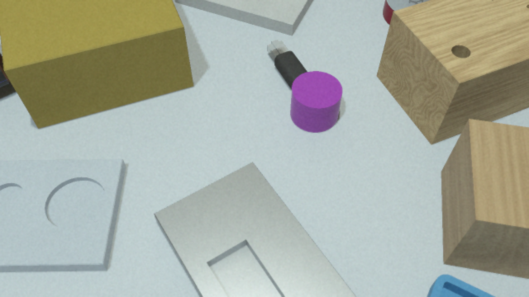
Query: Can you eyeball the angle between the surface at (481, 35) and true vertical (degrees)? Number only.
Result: 90
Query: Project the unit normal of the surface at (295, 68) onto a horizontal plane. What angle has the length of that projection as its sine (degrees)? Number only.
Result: 0
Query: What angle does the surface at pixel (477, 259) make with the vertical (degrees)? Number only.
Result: 0
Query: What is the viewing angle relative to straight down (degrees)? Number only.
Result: 36
